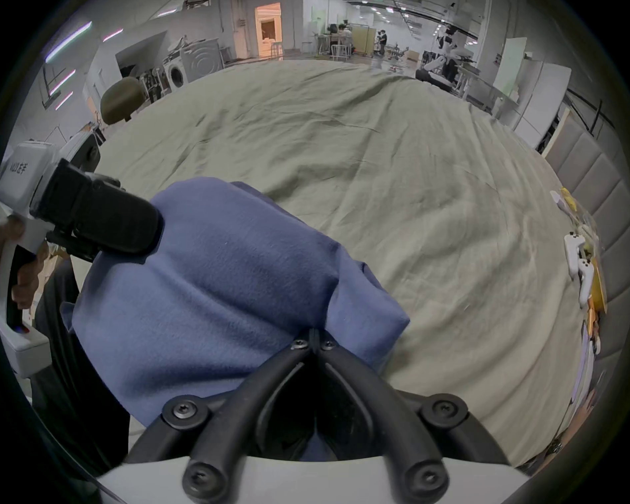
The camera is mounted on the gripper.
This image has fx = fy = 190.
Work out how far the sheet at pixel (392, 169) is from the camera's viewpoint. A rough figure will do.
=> 17 cm
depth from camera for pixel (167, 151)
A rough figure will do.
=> 21 cm
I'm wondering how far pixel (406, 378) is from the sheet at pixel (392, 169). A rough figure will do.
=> 19 cm
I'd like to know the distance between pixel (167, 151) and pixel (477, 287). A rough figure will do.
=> 42 cm
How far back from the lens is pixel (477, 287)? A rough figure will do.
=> 12 cm
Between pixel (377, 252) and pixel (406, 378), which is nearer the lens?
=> pixel (406, 378)
